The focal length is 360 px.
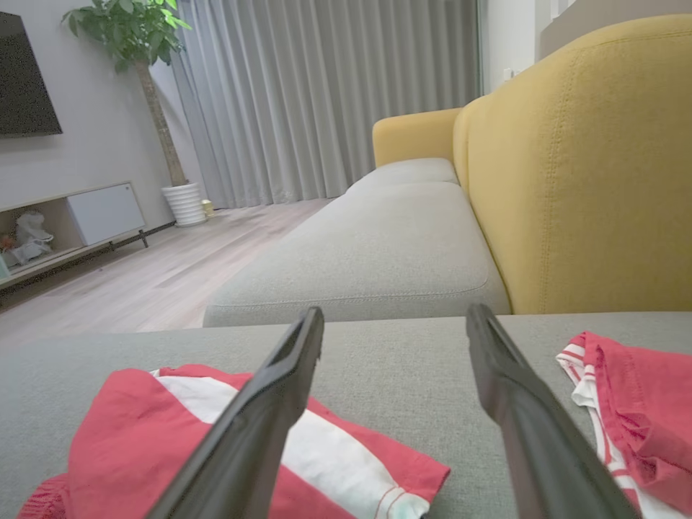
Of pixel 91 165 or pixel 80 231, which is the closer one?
pixel 80 231

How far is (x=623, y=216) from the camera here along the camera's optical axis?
0.40 metres

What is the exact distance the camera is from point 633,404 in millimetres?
197

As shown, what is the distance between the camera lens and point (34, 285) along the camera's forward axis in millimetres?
2351

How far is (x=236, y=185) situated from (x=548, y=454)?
433.9 cm

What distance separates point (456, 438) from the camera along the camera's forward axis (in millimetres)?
222

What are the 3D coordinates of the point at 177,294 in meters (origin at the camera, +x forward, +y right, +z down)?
(1.764, -0.784, 0.168)

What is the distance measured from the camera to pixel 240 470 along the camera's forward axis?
0.204 ft

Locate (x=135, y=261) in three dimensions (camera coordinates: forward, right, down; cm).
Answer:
(256.0, -140.0, 1.8)

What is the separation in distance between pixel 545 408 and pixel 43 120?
130.01 inches

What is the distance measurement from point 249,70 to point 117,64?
108.6 cm

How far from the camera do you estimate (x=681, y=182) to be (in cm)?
37.0

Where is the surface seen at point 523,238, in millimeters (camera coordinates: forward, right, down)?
(502, 263, -32)

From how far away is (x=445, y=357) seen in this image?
0.32 m

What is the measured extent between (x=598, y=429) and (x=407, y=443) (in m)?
0.12

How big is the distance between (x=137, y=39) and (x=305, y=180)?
1.75 meters

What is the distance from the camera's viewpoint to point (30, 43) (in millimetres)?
2484

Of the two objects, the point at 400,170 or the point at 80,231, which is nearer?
the point at 400,170

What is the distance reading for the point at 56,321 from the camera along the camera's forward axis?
1.71 m

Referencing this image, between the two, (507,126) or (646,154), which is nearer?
(646,154)

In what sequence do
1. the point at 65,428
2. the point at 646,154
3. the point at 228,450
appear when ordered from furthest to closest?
1. the point at 646,154
2. the point at 65,428
3. the point at 228,450

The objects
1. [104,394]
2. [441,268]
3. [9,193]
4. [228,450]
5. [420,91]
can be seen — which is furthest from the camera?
[420,91]

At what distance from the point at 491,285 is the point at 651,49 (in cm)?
36.0
